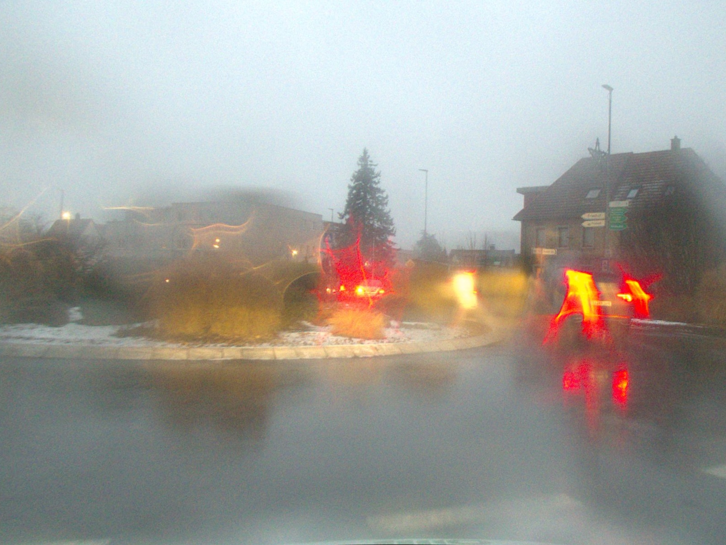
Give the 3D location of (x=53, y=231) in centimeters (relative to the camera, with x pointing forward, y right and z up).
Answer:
(1682, -697, 88)

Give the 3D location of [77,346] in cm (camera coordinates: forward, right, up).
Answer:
(1104, -422, -104)

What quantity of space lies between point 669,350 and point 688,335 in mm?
1825

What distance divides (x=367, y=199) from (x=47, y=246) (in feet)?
209

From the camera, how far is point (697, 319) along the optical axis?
27.1m

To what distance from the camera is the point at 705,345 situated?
81.5 feet

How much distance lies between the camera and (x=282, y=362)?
11.5 meters

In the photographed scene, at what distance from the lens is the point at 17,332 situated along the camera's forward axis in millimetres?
12479

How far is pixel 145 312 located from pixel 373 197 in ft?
214

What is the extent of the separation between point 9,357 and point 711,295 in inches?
868

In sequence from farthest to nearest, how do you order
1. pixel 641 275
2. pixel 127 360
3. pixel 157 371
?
pixel 641 275 > pixel 157 371 > pixel 127 360

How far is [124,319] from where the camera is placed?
484 inches

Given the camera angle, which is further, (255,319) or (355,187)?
(355,187)

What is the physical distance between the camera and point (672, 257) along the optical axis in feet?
101

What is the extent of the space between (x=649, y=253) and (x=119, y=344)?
85.3 feet

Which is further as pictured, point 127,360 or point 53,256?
point 53,256

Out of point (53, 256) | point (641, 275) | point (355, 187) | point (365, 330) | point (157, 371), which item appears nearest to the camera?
point (157, 371)

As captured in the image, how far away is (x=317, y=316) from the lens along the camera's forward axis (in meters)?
14.3

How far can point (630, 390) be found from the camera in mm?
17179

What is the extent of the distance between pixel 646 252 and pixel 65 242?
2439 centimetres

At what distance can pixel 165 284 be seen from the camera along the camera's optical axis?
12.3 meters

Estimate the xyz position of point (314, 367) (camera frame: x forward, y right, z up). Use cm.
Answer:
(1185, -78, -145)
